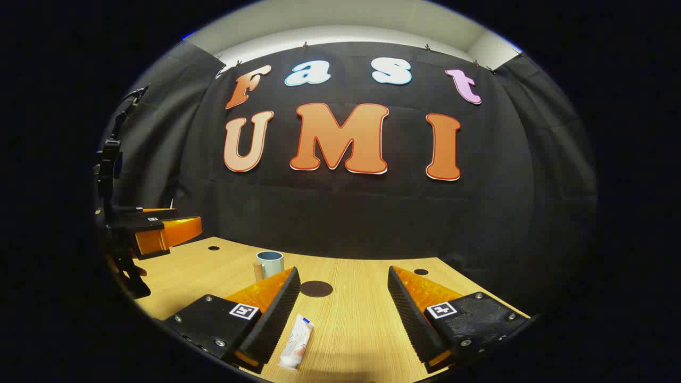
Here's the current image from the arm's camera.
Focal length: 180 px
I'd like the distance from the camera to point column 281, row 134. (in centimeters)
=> 65.2 centimeters.
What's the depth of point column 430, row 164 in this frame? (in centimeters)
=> 59.1 centimeters.
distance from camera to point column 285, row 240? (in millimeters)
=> 696 millimeters.
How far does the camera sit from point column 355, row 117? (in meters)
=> 0.607 meters.
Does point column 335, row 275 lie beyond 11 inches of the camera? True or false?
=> True.
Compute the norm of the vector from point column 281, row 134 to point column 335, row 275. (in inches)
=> 25.8 inches.
